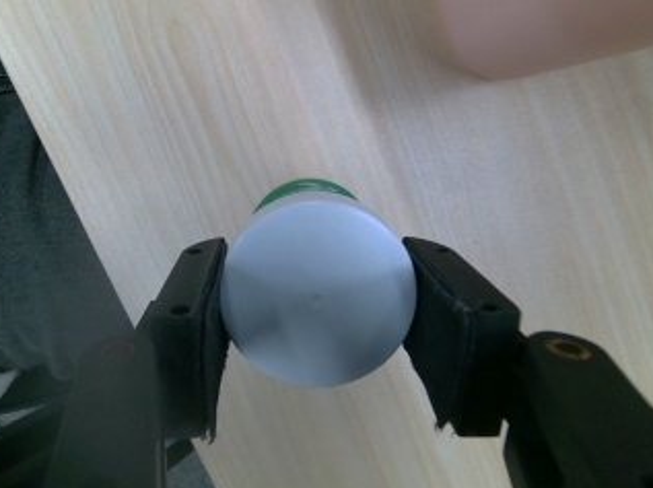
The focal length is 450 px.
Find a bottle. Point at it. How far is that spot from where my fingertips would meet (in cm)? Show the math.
Where the fingertips would meet: at (308, 272), depth ≈ 11.2 cm
Bottle: at (318, 293), depth ≈ 8.8 cm
Forward = object depth - fingertip depth = 8.8 - 11.2 = -2.4 cm
Right of the fingertips ≈ 0.0 cm
Down from the fingertips ≈ 0.3 cm
Straight-line distance = √(forward² + right² + down²) = √((-2.4)² + 0.0² + 0.3²) = 2.4 cm
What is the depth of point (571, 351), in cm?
6.8
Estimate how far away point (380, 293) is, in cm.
8.7
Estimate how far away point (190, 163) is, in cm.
18.8
